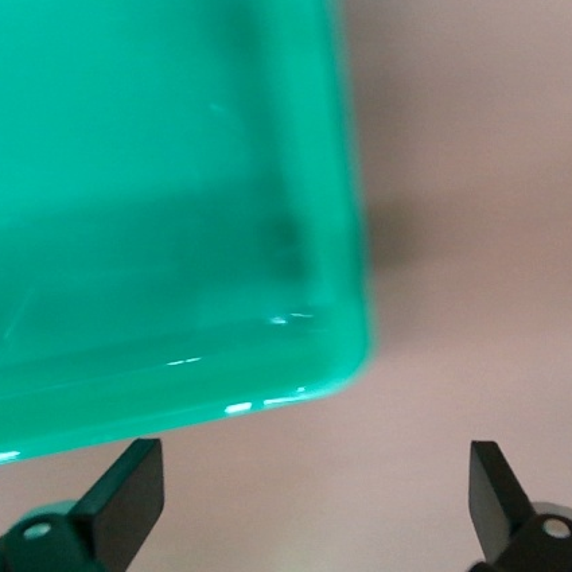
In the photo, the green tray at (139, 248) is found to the left of the gripper.
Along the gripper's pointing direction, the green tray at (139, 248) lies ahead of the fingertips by 108 mm.
